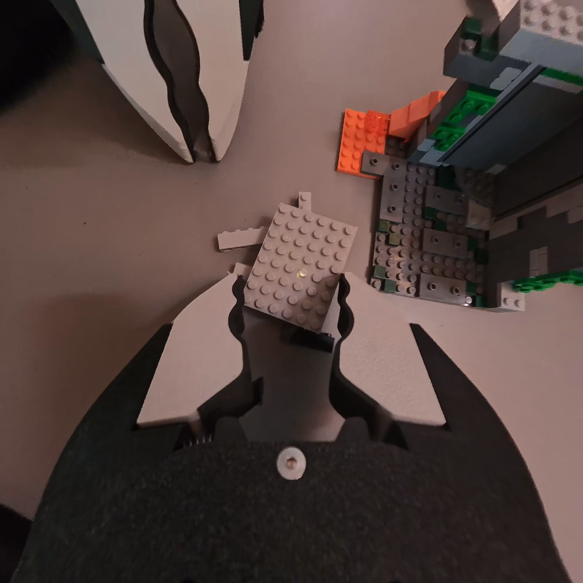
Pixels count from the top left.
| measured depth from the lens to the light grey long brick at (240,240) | 15.1 cm |
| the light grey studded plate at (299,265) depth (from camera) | 13.8 cm |
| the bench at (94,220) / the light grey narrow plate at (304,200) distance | 13.1 cm |
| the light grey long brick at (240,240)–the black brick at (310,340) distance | 7.6 cm |
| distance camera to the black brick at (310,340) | 15.0 cm |
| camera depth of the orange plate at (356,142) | 17.3 cm |
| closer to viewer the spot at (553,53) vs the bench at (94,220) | the spot at (553,53) |
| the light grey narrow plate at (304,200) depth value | 15.7 cm |
